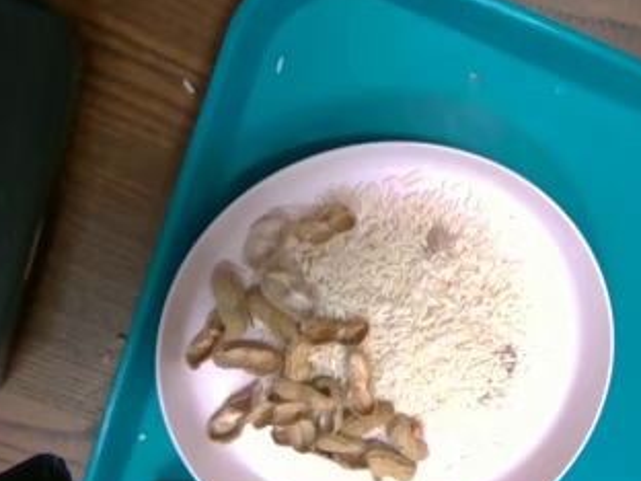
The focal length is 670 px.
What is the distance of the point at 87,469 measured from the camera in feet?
0.946

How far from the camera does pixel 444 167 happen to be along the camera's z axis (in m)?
0.258

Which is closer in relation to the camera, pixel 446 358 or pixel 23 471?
pixel 23 471

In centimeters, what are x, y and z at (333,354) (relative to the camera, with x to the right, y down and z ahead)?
(0.6, 4.6, 27.0)

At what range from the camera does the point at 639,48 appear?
0.847 ft

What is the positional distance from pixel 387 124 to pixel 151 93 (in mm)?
90

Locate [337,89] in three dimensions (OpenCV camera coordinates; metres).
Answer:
(0.007, -0.058, 0.259)

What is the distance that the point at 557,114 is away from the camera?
0.262 m

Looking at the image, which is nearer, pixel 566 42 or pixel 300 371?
pixel 566 42

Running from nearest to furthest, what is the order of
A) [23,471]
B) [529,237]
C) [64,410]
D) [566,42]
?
[23,471] → [566,42] → [529,237] → [64,410]

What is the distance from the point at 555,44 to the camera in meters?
0.246

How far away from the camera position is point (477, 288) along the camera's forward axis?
27.1 cm

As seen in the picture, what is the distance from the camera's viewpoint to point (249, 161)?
265 millimetres

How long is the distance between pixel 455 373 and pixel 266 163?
4.59 inches

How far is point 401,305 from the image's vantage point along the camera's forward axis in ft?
0.882

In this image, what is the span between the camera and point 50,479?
9.3 centimetres

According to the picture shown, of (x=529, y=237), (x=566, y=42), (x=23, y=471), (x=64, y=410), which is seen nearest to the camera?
(x=23, y=471)

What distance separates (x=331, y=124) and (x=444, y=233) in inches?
2.44

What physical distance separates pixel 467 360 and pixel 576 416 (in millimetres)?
56

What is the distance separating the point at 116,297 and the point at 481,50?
0.581 ft

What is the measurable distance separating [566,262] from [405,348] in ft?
0.245

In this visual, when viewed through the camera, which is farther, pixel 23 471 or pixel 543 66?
pixel 543 66

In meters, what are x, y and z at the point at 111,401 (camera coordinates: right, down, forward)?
(-0.083, 0.065, 0.279)
